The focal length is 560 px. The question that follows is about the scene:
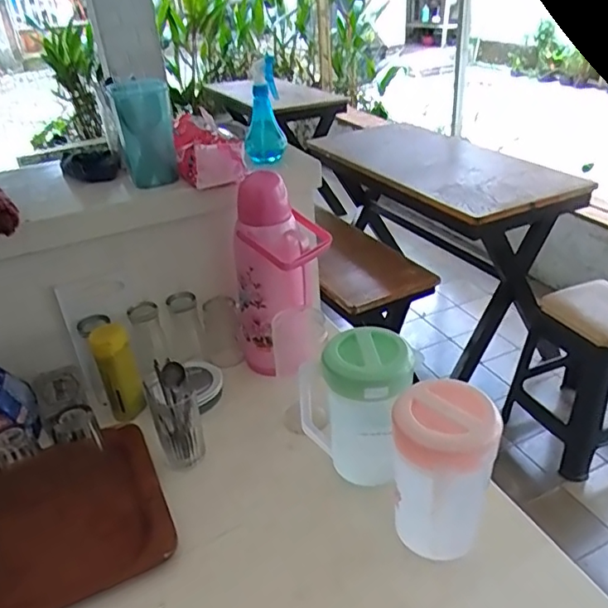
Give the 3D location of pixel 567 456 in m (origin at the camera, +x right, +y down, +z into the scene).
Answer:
(0.814, 0.469, 1.726)

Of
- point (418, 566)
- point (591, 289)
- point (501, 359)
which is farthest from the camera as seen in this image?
point (501, 359)

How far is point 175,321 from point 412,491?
572 mm

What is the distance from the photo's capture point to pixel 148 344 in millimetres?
1050

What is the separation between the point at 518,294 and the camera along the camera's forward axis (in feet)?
6.854

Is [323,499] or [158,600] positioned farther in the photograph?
[323,499]

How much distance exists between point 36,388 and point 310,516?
1.830ft

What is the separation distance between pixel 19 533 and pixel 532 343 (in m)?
1.524

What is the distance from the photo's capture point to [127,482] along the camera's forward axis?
0.872m

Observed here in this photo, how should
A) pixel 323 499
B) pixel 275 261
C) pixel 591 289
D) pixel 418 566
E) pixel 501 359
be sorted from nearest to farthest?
pixel 418 566
pixel 323 499
pixel 275 261
pixel 591 289
pixel 501 359

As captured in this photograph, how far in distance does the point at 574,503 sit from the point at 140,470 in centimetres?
143.2

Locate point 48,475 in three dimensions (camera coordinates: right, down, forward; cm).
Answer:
(-41.2, 27.7, 90.2)

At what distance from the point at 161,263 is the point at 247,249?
7.02 inches

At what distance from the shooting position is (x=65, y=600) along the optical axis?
0.707 metres

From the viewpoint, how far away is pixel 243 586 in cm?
72.7

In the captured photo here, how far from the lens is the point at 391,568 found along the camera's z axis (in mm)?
739

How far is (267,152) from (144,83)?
264mm

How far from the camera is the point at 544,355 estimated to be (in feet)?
6.857

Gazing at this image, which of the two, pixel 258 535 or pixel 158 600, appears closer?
pixel 158 600

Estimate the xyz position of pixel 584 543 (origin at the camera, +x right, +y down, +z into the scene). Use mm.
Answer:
(793, 678, 1583)

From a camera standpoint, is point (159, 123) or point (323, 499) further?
point (159, 123)

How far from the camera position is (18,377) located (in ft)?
3.242

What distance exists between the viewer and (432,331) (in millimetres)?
2567
